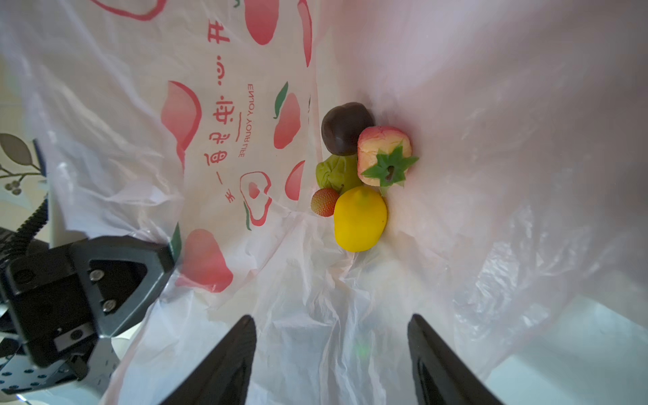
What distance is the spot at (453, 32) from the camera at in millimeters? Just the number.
137
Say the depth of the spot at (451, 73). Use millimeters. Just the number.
144
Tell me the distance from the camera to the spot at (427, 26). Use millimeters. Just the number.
155
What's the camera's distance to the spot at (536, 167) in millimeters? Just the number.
107
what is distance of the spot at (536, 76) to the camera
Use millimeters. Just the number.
101
